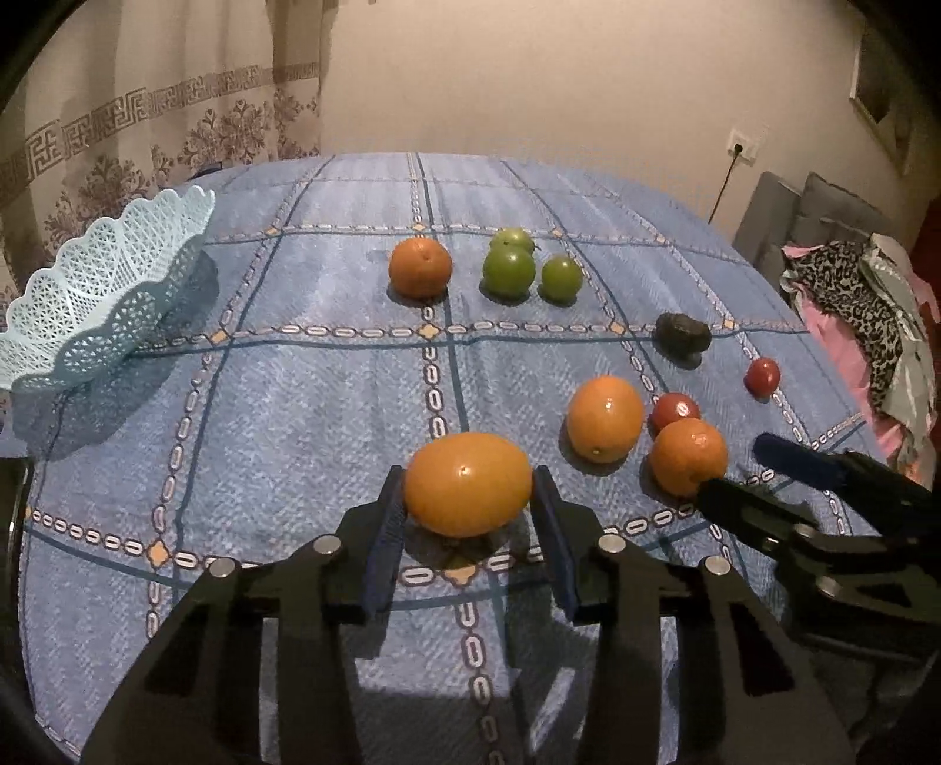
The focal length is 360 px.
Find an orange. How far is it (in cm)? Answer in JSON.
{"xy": [469, 484], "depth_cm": 10.4}
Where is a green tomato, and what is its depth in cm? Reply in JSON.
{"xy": [507, 266], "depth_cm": 21.4}
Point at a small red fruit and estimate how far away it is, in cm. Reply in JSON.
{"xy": [763, 378], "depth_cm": 19.2}
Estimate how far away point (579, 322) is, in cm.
22.5
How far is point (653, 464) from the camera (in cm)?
14.7
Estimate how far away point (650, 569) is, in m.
0.064
